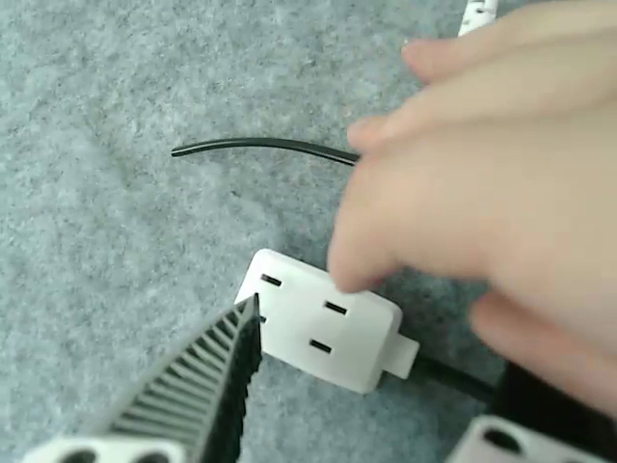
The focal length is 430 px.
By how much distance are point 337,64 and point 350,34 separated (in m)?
0.013

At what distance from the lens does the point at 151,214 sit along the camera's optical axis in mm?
175

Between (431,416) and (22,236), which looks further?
(22,236)

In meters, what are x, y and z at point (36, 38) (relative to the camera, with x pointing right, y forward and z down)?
(-0.132, 0.213, -0.095)

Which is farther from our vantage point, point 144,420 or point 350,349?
point 350,349

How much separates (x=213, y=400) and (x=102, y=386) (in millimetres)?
102

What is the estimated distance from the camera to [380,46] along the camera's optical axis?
16.5 centimetres

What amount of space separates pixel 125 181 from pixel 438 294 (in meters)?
0.131

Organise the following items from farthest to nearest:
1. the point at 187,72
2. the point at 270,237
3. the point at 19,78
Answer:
the point at 19,78
the point at 187,72
the point at 270,237

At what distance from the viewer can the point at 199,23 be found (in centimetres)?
18.9

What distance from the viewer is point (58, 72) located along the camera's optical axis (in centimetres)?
20.4

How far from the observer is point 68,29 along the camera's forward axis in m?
0.208

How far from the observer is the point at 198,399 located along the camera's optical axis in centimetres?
8.5

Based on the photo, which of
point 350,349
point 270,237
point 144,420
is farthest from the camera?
point 270,237

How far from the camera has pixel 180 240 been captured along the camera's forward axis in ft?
0.555

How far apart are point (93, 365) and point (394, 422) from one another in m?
0.114

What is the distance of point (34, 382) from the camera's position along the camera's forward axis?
17.2cm

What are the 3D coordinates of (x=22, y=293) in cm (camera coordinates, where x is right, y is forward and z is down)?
(-11.9, 18.3, 2.6)

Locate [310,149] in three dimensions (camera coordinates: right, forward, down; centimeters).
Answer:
(0.2, 16.3, -3.1)

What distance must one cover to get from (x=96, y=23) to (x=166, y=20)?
1.49 inches

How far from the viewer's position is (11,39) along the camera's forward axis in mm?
218

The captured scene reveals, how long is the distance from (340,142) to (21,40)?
0.573 feet

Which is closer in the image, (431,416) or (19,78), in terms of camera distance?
(431,416)
